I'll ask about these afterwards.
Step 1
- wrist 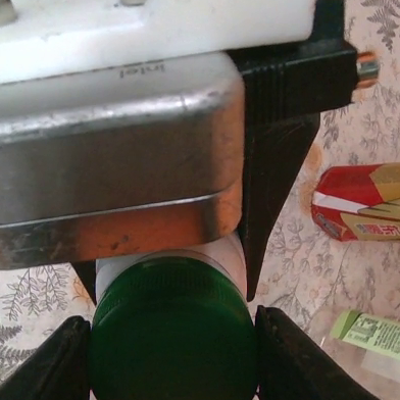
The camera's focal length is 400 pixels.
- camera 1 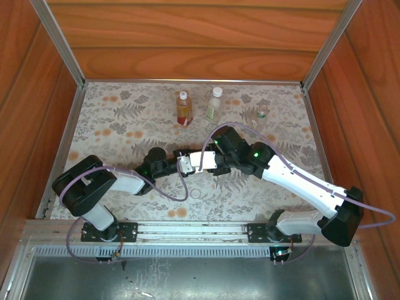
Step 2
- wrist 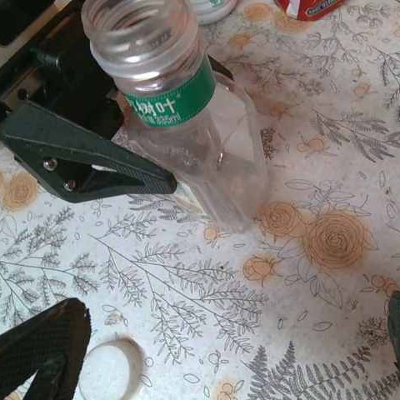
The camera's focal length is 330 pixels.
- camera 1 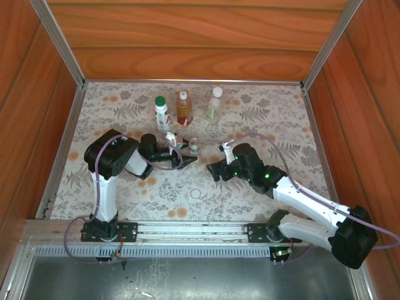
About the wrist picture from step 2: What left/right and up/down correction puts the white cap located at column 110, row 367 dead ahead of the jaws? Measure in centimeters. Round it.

left by 8 cm, then down by 12 cm

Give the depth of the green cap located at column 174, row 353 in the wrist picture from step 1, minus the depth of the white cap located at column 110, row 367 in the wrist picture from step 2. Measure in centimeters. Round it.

-13 cm

